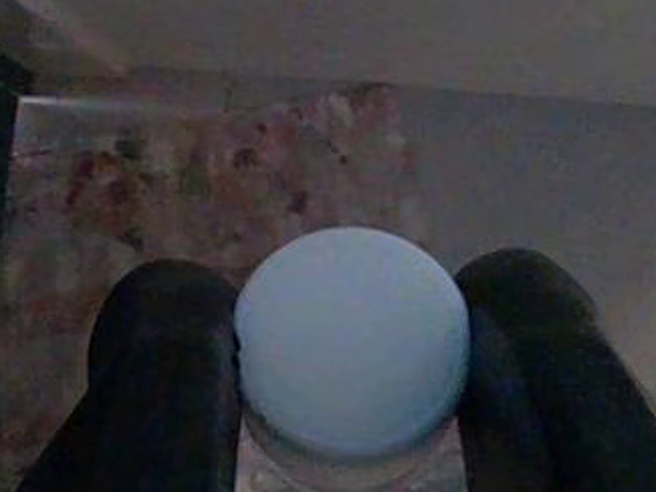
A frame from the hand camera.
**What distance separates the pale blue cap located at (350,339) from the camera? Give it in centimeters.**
8.7 centimeters

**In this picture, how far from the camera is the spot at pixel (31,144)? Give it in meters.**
0.680 meters

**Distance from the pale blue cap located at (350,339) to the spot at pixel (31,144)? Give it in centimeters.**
65.1 centimeters

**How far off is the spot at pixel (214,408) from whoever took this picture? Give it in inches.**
2.8 inches

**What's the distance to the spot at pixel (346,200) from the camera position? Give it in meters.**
0.655 meters

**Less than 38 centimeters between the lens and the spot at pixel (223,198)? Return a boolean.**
False

